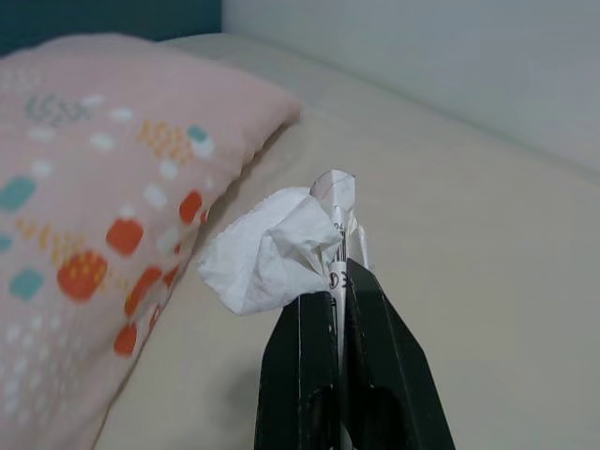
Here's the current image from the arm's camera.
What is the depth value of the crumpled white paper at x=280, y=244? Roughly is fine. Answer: About 9 cm.
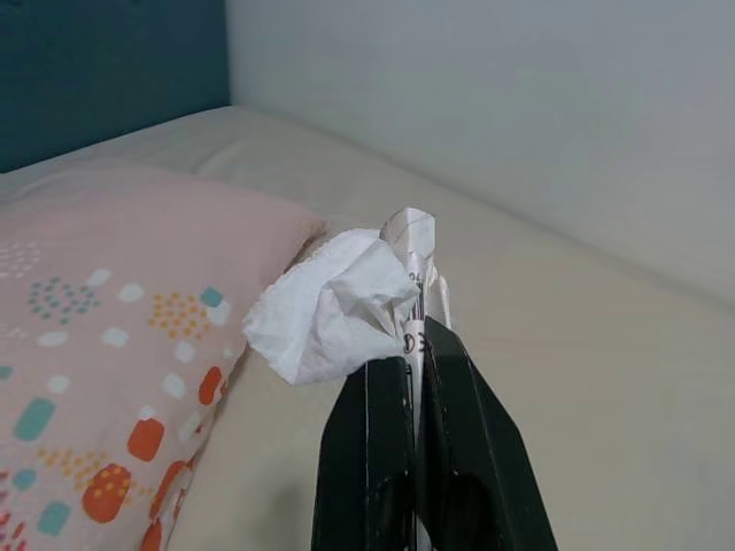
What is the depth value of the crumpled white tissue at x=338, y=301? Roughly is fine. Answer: About 9 cm.
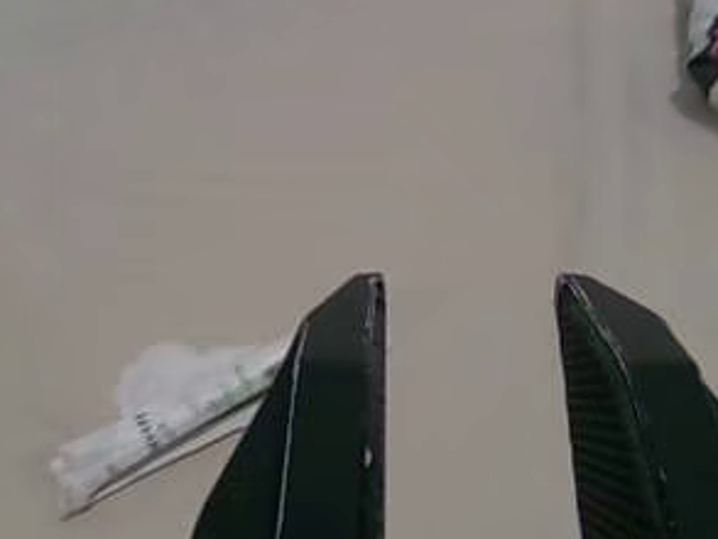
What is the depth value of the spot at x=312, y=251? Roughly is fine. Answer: About 48 cm.
